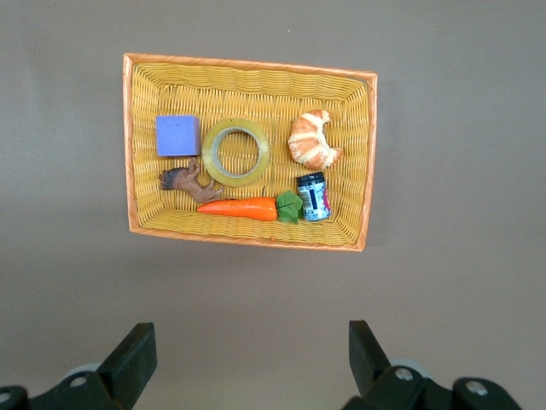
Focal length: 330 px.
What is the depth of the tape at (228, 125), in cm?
53.1
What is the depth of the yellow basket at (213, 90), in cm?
51.6
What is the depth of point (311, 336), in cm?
63.7
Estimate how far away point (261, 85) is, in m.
0.54
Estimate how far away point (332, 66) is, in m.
0.56
